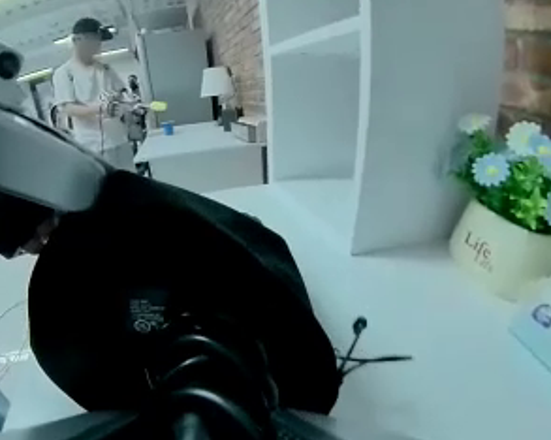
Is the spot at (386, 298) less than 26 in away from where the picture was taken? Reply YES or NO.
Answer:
YES
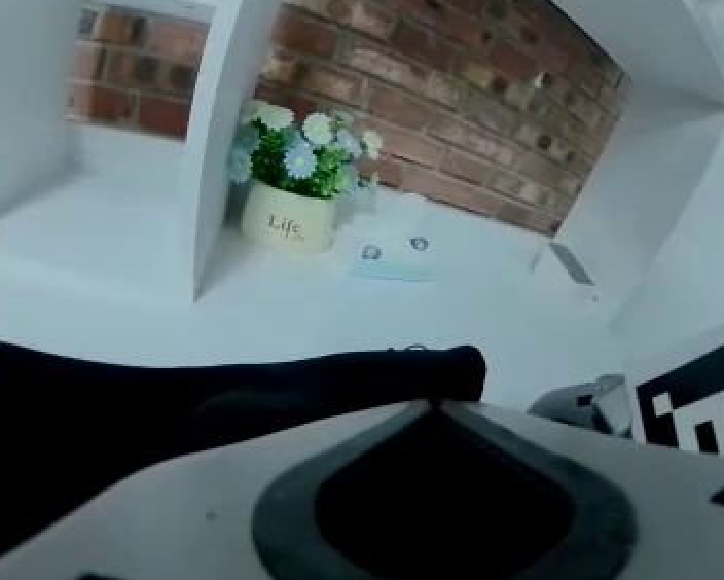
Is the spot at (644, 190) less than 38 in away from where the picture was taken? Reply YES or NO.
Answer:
YES
